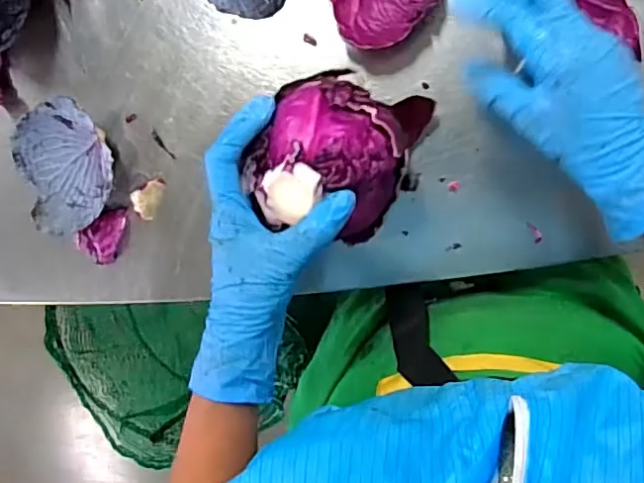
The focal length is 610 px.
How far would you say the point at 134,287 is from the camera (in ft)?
1.75

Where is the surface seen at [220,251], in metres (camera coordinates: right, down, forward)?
(-0.065, 0.007, 0.388)

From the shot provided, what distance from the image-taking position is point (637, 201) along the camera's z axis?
0.30 meters

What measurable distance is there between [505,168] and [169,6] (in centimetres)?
31.3

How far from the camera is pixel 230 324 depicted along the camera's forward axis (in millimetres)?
386

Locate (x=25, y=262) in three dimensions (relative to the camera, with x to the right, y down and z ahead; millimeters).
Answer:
(-292, 30, 550)

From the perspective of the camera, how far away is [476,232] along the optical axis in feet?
1.57

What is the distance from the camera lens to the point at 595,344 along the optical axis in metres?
0.44

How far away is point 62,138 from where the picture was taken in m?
0.51

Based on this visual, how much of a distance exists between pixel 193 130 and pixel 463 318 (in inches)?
10.38

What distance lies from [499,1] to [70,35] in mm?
392

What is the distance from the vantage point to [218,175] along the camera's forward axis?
1.270 feet

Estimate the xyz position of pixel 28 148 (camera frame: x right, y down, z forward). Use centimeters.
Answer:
(-26.8, -7.5, 50.4)

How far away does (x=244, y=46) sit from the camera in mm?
476

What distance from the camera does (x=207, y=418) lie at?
38.7 cm
